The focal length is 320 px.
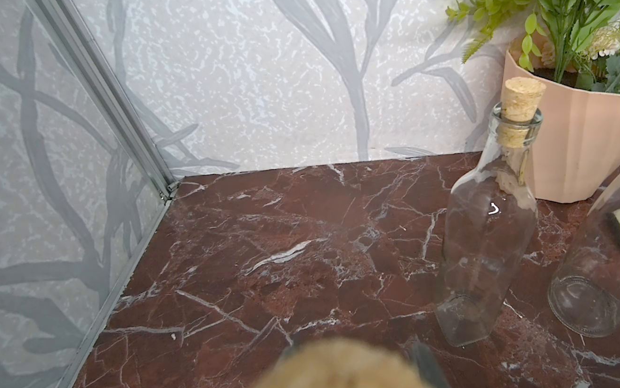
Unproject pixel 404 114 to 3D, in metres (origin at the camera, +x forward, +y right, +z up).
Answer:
(0.545, 0.172, 0.133)

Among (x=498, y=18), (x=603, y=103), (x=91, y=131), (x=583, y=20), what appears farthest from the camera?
(x=91, y=131)

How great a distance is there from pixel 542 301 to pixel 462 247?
0.196 metres

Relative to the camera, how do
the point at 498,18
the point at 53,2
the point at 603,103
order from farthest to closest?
the point at 53,2 > the point at 498,18 > the point at 603,103

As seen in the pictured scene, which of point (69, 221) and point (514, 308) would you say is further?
point (69, 221)

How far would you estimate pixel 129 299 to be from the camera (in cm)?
47.2

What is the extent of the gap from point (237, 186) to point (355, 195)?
21.7 cm

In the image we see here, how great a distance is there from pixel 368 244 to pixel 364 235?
0.018 meters

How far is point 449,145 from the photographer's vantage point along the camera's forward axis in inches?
22.47

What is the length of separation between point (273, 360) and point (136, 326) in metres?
0.188

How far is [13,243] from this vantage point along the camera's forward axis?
0.429 meters

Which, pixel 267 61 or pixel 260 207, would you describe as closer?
pixel 267 61

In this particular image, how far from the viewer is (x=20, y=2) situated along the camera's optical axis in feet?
1.479

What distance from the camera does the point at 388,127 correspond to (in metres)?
0.564

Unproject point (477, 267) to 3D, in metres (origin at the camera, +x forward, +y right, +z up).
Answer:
(0.247, 0.139, -0.057)

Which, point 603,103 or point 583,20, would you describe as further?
point 583,20

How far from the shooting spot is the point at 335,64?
50.3 centimetres

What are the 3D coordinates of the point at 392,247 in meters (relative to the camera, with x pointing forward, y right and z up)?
(0.440, 0.119, -0.071)

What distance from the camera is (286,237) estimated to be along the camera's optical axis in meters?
0.492

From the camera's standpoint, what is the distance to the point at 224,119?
22.99 inches

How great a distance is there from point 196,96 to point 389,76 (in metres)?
0.323

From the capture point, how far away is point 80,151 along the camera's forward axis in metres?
0.521

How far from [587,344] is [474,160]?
31.0cm
